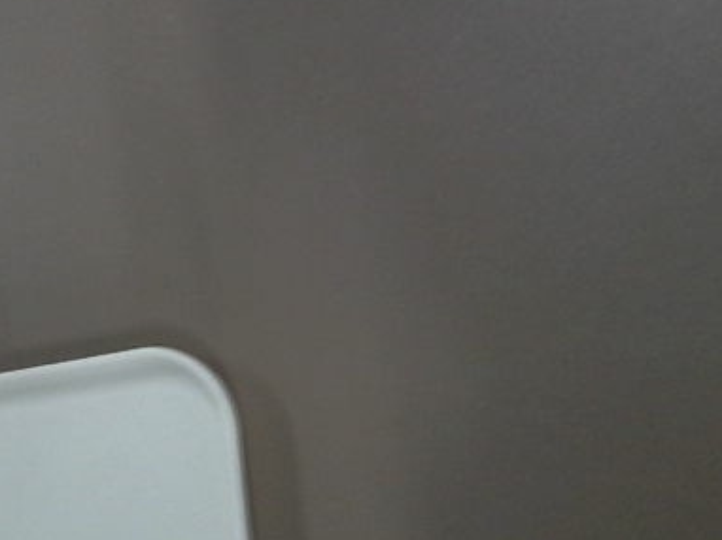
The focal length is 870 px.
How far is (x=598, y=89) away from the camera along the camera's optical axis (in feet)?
0.94

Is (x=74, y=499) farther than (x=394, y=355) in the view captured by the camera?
Yes

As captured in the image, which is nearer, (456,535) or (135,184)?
(456,535)

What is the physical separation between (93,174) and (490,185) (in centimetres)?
16.0

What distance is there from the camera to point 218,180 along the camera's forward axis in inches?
12.95

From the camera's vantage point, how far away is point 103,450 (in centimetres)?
33.4

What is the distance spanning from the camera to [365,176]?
310mm

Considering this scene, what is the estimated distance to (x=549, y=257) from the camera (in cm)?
28.8

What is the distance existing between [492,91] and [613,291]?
0.08m

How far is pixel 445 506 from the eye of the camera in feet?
0.96

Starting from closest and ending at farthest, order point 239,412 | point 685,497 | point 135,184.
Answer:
point 685,497, point 239,412, point 135,184

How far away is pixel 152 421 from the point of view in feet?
1.08

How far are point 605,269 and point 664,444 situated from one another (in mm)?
56

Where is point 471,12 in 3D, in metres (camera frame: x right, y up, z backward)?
(0.038, 0.090, -0.302)

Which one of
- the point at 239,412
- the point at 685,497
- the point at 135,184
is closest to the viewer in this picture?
the point at 685,497

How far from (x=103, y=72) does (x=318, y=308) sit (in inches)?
5.34

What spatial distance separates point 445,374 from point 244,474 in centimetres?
8.2

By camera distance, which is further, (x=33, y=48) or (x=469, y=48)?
(x=33, y=48)

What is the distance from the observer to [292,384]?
31.4cm

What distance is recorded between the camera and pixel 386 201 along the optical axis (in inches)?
12.09

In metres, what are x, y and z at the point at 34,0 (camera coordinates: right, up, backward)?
(-0.139, 0.115, -0.362)

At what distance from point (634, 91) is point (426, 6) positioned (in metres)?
0.08

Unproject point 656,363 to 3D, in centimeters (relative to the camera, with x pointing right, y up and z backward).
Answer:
(9.1, -2.9, -27.6)
